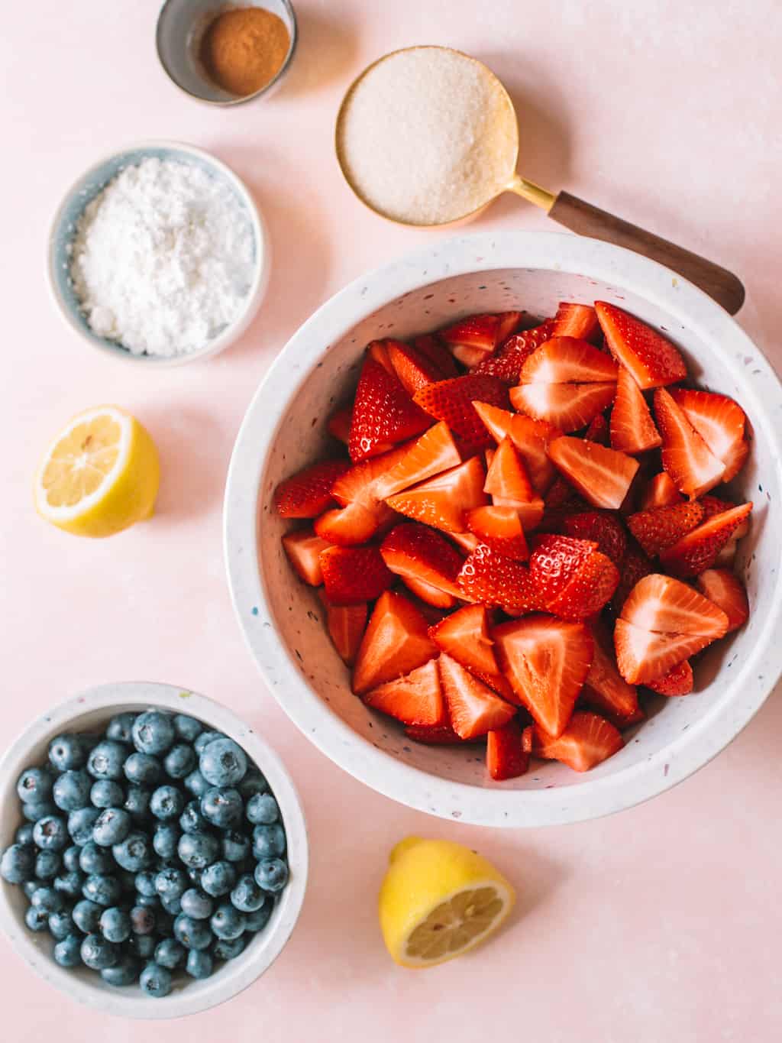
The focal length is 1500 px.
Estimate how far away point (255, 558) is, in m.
0.633
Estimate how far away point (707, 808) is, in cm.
73.2
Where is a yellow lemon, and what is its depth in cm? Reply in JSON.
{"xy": [98, 474], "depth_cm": 72.9}
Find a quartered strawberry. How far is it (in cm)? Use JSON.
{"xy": [545, 665], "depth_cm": 62.2}
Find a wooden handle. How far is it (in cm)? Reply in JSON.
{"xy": [648, 248], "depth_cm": 68.8}
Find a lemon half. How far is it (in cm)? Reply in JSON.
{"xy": [439, 902], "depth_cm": 69.2}
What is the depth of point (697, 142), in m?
0.727
